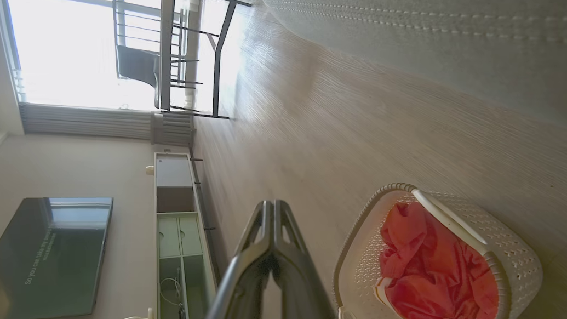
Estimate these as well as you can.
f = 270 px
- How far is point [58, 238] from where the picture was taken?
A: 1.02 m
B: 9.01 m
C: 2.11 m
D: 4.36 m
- C
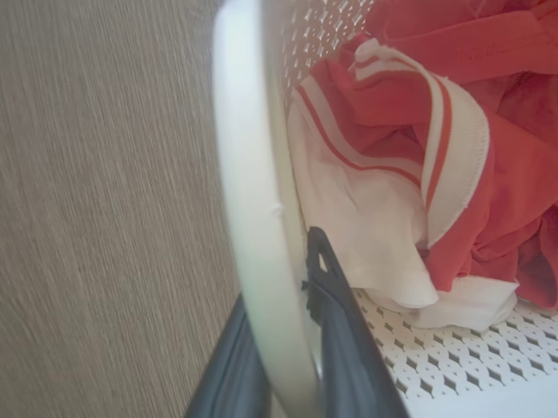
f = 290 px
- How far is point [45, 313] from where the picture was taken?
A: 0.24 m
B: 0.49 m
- A
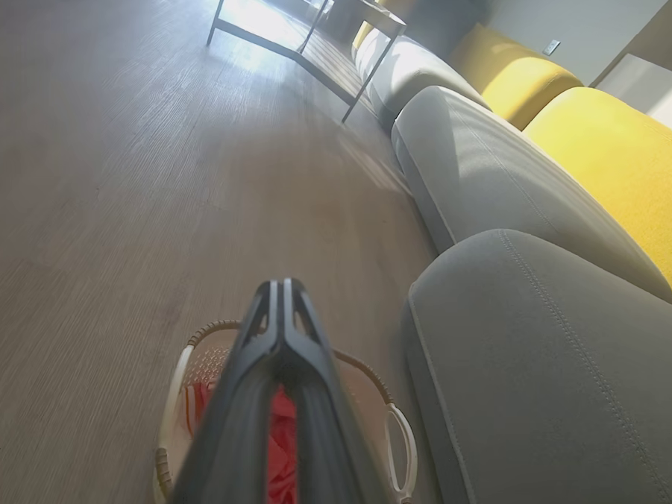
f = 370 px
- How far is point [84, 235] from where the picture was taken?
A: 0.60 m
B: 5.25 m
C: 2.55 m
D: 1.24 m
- A
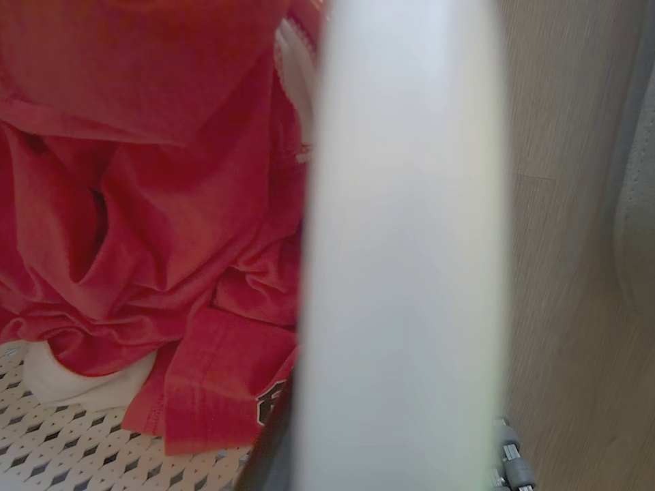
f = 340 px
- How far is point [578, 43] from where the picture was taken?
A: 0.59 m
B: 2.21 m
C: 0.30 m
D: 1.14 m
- C
